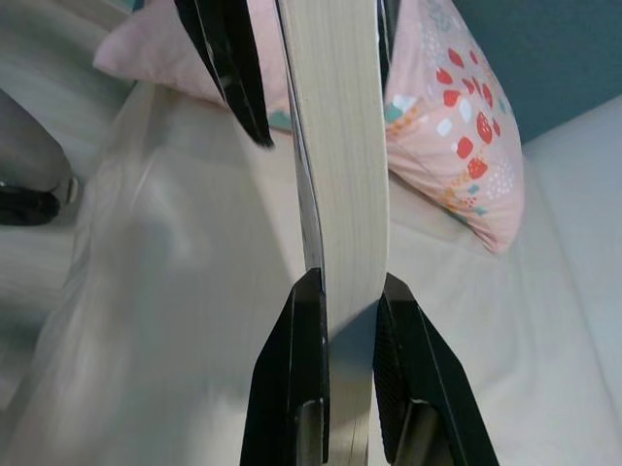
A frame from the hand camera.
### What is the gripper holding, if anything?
The gripper is holding what looks like a thick book, with its page edges facing the camera.

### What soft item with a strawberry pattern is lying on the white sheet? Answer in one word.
Pillow

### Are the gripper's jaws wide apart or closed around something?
Closed around something

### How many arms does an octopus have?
An octopus has eight arms.

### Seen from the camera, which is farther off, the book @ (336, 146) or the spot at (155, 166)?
The more distant is the spot at (155, 166).

